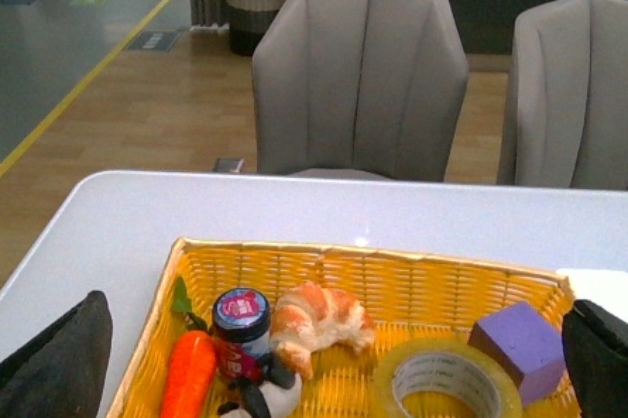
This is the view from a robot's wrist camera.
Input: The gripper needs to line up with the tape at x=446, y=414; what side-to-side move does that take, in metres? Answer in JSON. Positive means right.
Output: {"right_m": 0.129}
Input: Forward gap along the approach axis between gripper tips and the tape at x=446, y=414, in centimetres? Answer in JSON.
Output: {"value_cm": 23.4}
